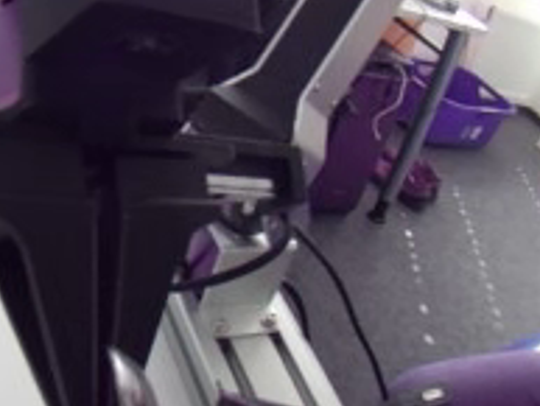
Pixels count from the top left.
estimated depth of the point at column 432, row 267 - 201 cm
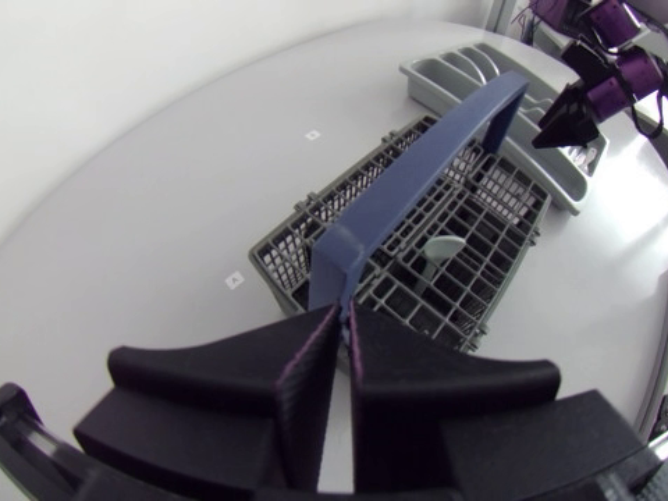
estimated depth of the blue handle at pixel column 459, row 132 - 12 cm
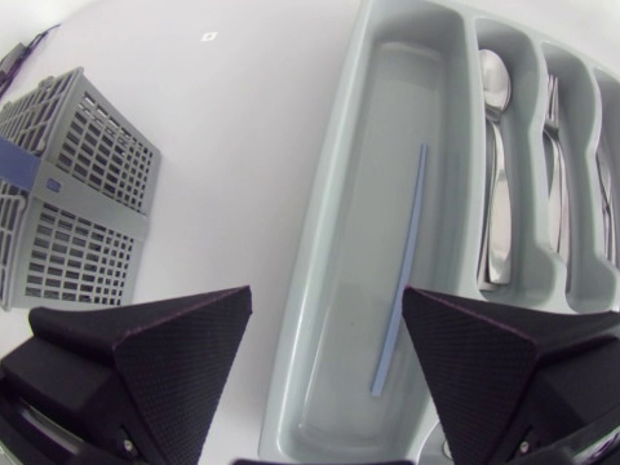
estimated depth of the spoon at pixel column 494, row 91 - 18 cm
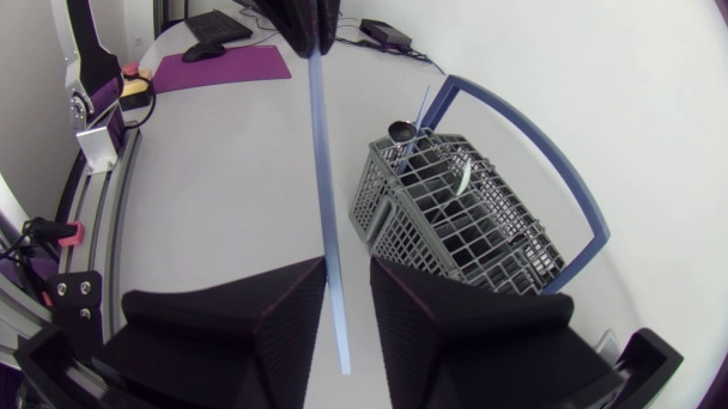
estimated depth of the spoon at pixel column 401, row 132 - 27 cm
